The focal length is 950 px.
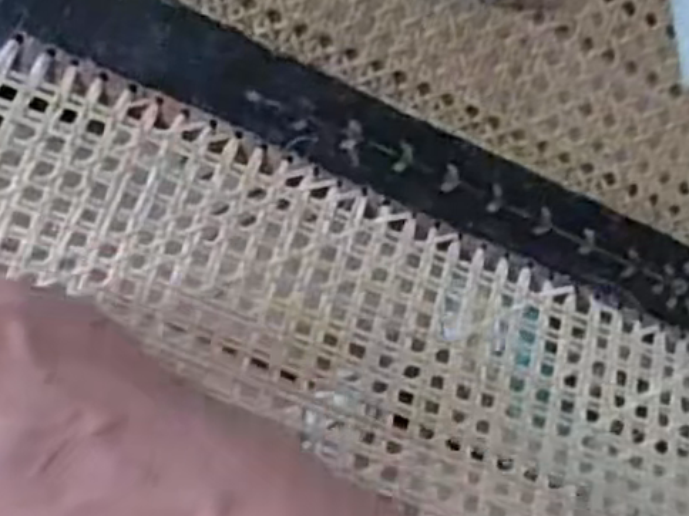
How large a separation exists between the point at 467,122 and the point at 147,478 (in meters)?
0.244

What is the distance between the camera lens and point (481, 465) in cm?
40.6

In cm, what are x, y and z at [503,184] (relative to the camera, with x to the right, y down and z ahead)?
(7.4, -3.5, 45.3)

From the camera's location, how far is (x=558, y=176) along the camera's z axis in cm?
45.9

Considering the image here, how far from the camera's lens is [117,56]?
41.2cm

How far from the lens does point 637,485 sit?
430mm

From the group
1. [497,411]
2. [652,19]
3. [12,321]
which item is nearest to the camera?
[12,321]

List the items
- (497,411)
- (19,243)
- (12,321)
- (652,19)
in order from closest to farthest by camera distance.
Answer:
1. (12,321)
2. (19,243)
3. (497,411)
4. (652,19)

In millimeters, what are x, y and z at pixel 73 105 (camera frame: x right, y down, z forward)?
(-116, -65, 403)

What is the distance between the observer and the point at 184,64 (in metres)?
0.419

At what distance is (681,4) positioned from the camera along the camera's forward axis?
459mm

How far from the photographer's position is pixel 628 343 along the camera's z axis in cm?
46.4

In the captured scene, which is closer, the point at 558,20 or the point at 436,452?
the point at 436,452

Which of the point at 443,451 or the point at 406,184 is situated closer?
the point at 443,451

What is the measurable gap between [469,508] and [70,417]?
0.620ft

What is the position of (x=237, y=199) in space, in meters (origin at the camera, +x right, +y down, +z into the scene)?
(-0.047, -0.025, 0.414)

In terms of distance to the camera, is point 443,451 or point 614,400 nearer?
point 443,451

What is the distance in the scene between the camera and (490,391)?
423 millimetres

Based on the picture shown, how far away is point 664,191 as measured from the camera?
471 mm

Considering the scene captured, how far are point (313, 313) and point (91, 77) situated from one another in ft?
0.460

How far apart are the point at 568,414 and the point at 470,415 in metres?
0.051

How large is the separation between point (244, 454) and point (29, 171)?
0.570 ft

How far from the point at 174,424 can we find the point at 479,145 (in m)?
0.224
